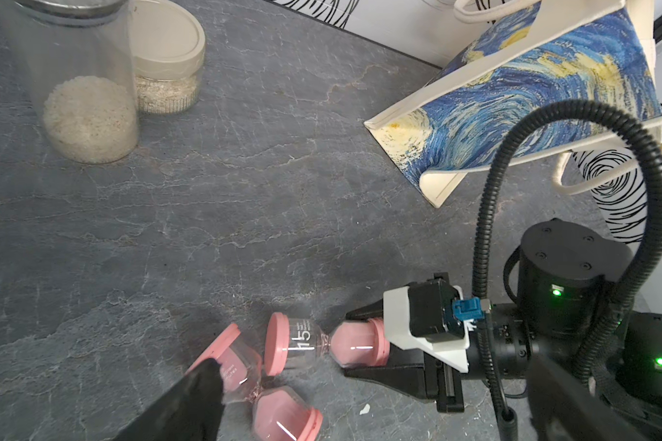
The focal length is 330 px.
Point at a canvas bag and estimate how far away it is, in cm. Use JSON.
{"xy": [569, 44], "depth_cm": 30.7}
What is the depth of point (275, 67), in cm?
44.4
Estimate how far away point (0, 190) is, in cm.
24.6
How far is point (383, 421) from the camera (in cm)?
30.1
